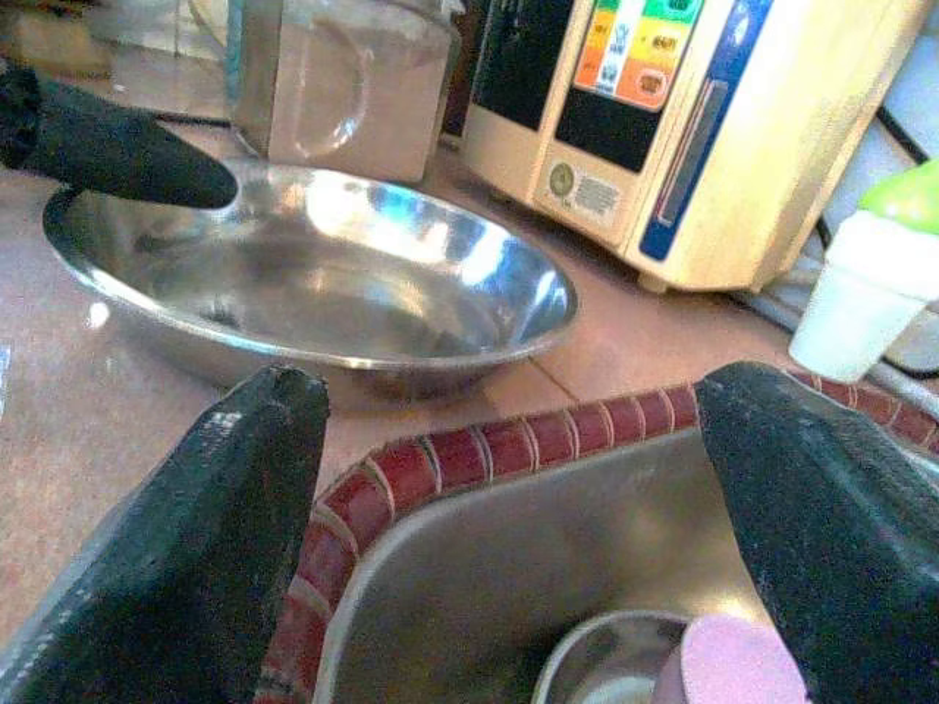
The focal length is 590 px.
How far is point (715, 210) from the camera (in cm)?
28.6
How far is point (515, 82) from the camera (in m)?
0.378
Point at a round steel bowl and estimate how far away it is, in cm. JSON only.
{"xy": [376, 286], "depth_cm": 25.7}
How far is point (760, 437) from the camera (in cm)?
8.1
